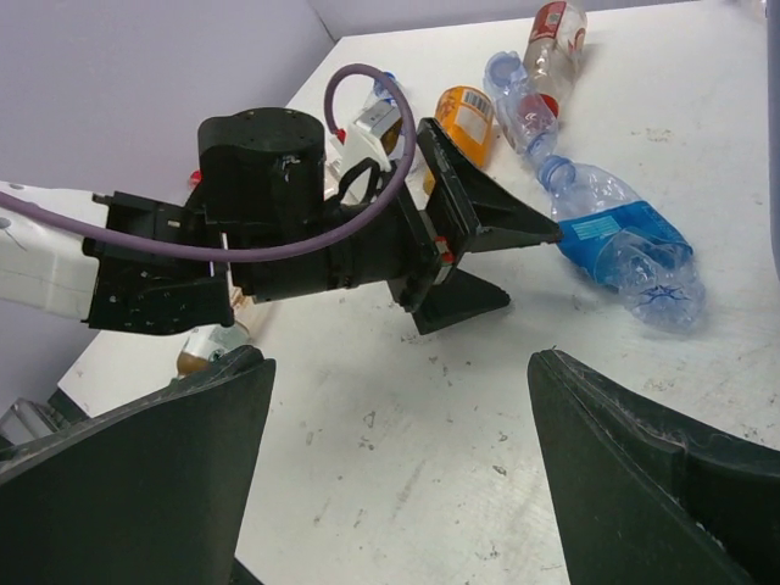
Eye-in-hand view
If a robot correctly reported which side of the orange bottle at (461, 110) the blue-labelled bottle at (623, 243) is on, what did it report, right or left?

right

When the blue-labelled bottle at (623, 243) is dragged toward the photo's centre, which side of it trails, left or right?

right

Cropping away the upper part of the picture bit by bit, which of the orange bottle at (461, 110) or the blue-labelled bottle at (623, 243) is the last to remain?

the blue-labelled bottle

